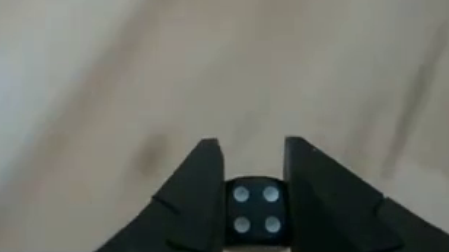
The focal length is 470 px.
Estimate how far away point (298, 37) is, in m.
0.208
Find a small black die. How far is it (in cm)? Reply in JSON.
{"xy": [255, 211], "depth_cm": 9.2}
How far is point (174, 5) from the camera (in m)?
0.225
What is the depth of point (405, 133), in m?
0.181
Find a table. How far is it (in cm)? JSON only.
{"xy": [34, 26], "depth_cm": 22.7}
